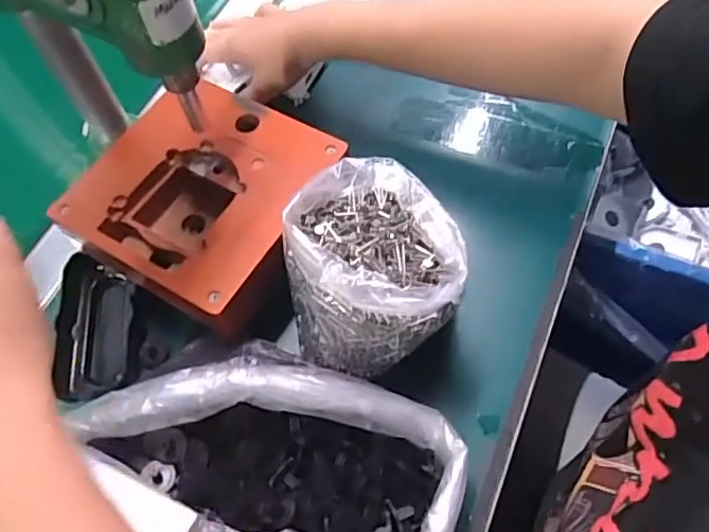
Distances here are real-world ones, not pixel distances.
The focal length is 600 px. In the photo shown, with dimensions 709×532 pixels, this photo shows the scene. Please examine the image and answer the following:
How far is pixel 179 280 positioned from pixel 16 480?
0.152 m

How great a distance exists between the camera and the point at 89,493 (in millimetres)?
264

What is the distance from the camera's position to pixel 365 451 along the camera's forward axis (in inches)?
14.21

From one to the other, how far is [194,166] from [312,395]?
19.3cm

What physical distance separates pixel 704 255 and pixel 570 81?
1.645 feet

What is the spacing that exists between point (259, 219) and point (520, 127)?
24.2cm

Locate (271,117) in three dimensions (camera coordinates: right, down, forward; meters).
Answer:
(-0.059, -0.107, 0.435)

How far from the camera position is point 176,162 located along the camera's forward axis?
43.4 cm

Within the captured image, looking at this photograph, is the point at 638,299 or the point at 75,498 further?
the point at 638,299

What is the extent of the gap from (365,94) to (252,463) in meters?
0.325

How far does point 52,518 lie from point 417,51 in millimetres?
358

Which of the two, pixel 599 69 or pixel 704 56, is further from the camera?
pixel 599 69

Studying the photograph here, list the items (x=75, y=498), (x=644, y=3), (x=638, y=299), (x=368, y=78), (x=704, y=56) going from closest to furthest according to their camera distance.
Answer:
(x=75, y=498) → (x=704, y=56) → (x=644, y=3) → (x=368, y=78) → (x=638, y=299)

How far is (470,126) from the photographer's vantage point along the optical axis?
20.23 inches

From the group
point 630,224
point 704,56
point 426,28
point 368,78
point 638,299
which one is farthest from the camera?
point 630,224

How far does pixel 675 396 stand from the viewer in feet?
0.890

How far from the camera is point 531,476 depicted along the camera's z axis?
547 millimetres

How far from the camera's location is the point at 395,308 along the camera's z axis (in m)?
0.333

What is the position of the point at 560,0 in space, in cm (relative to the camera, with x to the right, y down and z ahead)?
(13.1, -17.0, 38.3)

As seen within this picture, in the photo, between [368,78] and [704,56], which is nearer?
[704,56]

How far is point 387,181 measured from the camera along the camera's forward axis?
38.2 centimetres

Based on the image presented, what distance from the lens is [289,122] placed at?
1.416 feet

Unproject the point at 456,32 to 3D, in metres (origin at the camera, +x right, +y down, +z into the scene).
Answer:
(0.070, -0.161, 0.415)
